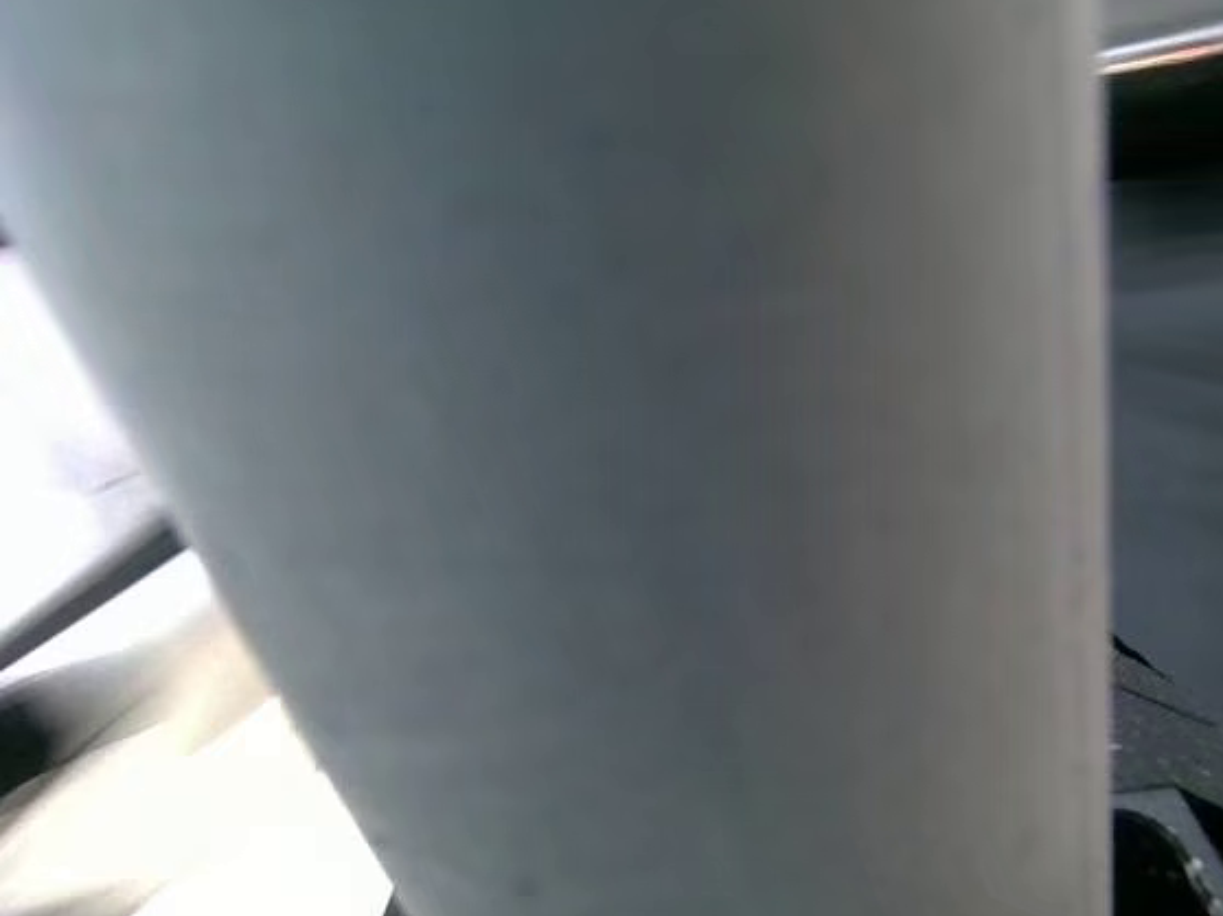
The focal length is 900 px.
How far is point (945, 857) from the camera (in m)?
0.06
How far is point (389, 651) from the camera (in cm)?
5.4
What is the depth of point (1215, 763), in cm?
6.7
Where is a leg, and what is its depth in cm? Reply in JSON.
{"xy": [636, 489], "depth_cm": 4.9}
